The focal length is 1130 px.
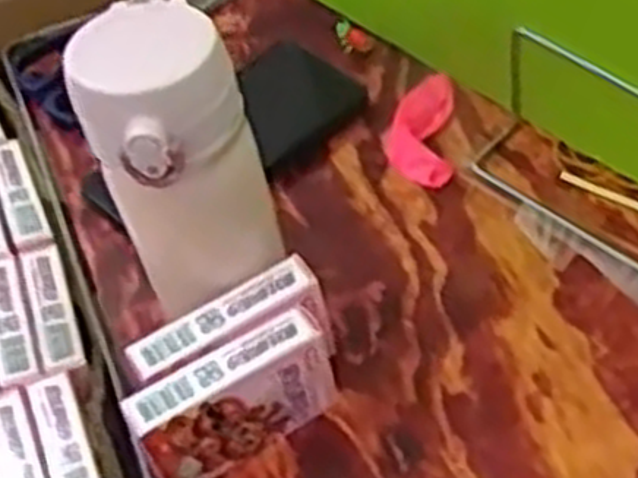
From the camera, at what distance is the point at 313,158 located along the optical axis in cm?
67.7

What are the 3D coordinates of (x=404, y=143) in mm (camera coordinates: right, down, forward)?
(50, -55, 661)

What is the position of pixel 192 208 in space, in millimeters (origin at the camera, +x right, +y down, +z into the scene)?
(-55, -13, 513)

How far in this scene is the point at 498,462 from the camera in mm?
535

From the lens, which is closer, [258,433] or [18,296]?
[258,433]

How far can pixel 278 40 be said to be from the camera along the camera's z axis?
2.428 feet

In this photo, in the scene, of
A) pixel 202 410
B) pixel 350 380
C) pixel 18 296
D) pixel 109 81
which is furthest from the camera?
pixel 18 296

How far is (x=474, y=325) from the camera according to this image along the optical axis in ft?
1.93

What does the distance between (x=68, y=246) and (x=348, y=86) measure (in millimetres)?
190

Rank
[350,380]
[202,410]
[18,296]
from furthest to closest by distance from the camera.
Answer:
[18,296], [350,380], [202,410]

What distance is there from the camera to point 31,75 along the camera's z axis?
29.23 inches

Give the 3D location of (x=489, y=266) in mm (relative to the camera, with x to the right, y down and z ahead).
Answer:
(93, 15, 610)

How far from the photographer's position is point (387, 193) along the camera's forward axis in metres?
0.65

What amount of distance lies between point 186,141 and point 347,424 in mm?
174

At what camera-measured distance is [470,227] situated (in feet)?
2.06

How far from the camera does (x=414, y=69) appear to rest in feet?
2.34

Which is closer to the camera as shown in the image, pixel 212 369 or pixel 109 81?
pixel 109 81

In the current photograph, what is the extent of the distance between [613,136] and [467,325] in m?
0.15

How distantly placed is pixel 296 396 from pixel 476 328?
0.353 feet

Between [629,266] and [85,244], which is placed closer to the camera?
[629,266]

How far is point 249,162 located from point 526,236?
18.0 cm

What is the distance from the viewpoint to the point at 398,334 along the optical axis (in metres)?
0.59

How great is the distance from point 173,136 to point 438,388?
0.637 ft
